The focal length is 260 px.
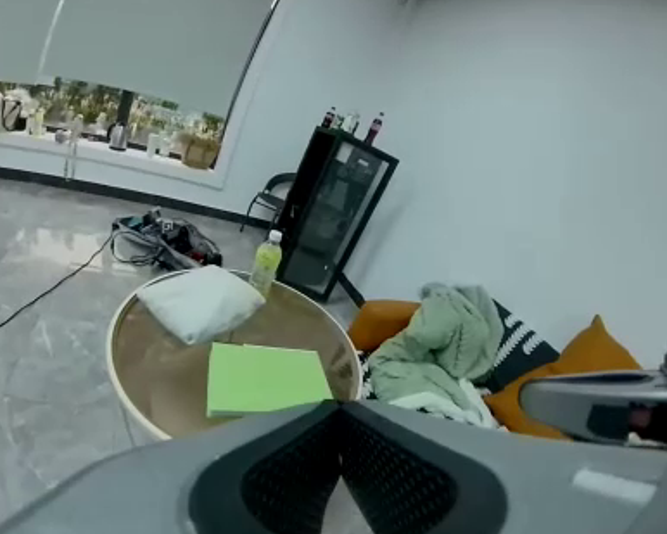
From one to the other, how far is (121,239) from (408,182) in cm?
192.2

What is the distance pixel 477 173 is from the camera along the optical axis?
50.54 inches

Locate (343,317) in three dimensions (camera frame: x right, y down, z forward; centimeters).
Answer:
(6.4, 34.0, 174.5)

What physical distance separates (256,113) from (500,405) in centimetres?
252.7

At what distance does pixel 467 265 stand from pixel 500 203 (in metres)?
0.359

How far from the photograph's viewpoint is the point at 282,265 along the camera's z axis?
1698mm

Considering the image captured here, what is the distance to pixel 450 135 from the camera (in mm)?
1469

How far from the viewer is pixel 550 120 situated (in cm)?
95.8

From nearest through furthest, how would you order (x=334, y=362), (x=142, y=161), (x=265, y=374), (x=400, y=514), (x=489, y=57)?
(x=400, y=514) → (x=265, y=374) → (x=334, y=362) → (x=489, y=57) → (x=142, y=161)

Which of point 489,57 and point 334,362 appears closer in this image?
point 334,362

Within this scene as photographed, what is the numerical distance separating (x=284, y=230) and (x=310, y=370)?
4.966 ft

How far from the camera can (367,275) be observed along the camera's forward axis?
191.7 cm

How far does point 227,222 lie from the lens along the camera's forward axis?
2329 mm

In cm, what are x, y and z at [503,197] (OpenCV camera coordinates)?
(84.7, -35.0, 114.7)

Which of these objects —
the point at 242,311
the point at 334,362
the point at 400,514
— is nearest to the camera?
the point at 400,514

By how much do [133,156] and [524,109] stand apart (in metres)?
2.716

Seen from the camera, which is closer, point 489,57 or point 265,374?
point 265,374

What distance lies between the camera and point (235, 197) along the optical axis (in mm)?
2284

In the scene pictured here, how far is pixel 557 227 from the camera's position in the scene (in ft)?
3.011

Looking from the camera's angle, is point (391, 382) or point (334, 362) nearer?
point (334, 362)

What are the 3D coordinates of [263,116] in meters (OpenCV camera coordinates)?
(-0.605, -1.301, 2.052)

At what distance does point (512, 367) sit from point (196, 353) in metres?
1.111

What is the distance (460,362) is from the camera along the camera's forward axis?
2.698ft
